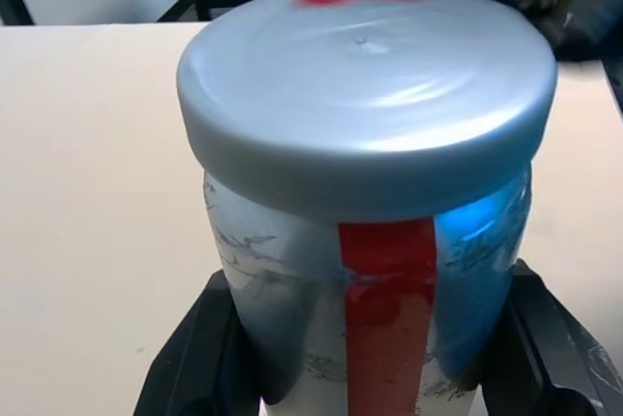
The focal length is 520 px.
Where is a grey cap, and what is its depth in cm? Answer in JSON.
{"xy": [342, 100], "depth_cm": 7.5}
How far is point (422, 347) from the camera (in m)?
0.09
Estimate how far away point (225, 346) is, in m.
0.10
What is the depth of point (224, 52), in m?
0.08
